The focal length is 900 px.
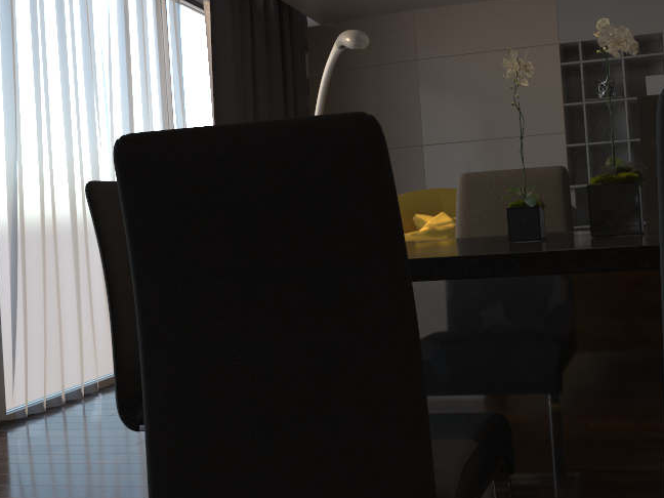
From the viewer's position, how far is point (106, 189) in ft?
7.21

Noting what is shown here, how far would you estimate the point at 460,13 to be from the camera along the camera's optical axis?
7.04 metres

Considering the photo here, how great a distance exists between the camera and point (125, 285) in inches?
85.3

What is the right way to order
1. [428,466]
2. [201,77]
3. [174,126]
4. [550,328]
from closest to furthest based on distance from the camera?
[428,466]
[550,328]
[174,126]
[201,77]

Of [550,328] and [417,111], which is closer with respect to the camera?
[550,328]

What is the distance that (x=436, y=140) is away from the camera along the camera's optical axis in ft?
23.5

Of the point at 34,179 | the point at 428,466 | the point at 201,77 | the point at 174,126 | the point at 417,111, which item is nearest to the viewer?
the point at 428,466

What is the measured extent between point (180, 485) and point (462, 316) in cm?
88

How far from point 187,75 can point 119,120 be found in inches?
39.2

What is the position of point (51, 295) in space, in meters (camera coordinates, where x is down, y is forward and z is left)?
(0.22, 4.78, 1.37)

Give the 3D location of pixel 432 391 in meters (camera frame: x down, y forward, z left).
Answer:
(0.32, 2.02, -0.23)

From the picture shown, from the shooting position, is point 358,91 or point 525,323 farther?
point 358,91

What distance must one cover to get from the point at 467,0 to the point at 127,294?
5409 millimetres

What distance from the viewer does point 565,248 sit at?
149 cm

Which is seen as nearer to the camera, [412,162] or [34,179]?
[34,179]

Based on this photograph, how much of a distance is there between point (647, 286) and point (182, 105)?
4.76m

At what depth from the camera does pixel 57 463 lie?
3.61 meters

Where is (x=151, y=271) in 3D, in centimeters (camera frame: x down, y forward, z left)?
(3, 124, 23)

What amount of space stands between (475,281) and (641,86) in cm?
554

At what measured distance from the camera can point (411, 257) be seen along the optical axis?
5.16 feet

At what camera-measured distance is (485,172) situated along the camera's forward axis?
9.67 ft

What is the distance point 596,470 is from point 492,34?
18.2 ft

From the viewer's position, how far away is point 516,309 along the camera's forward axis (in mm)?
1938
